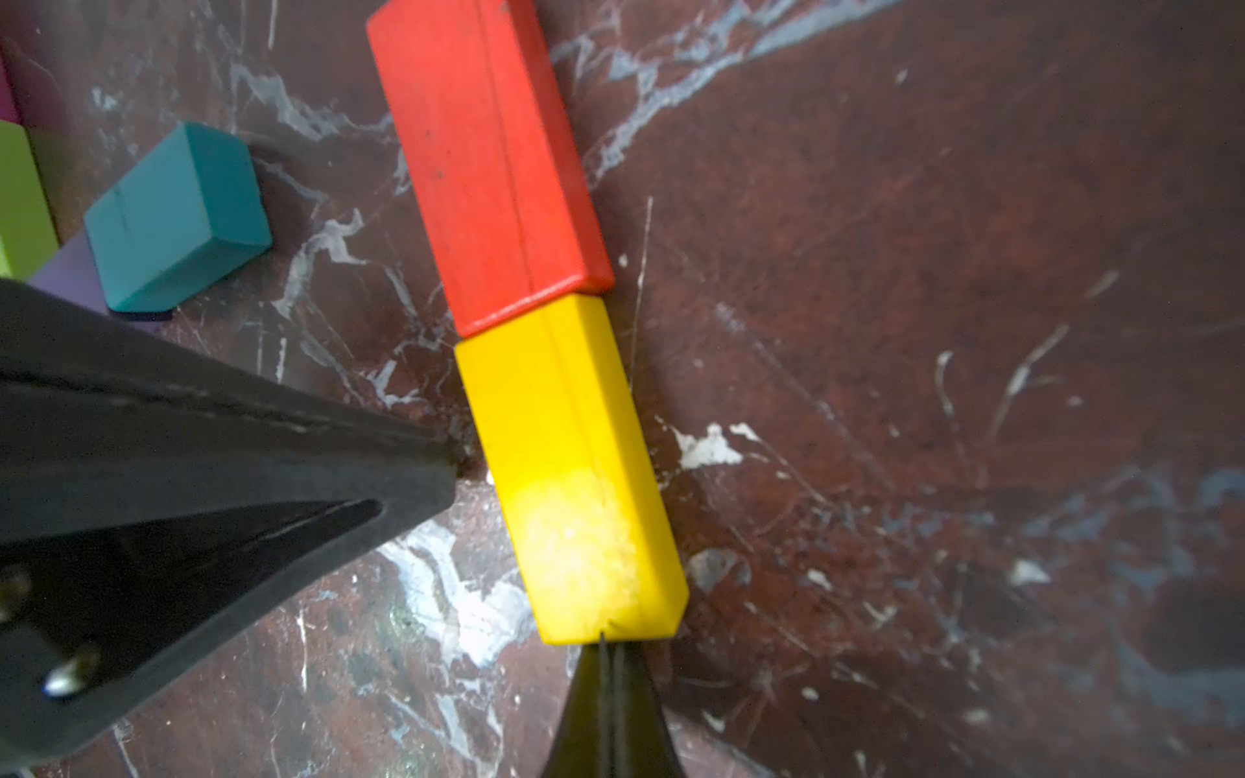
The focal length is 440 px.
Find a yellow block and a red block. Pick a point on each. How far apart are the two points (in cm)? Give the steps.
Yellow block: at (542, 368), depth ≈ 7.9 cm
Red block: at (460, 55), depth ≈ 7.7 cm
Gap across the image ≈ 5.3 cm
Depth gap = 7.9 − 7.7 = 0.2 cm
Straight-line distance = √(gap across the image² + depth gap²) = √(5.3² + 0.2²) = 5.3 cm
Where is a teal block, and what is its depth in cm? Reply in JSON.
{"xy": [179, 222], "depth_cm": 11.4}
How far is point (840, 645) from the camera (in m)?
0.080
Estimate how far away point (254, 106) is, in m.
0.119
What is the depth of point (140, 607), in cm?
8.4
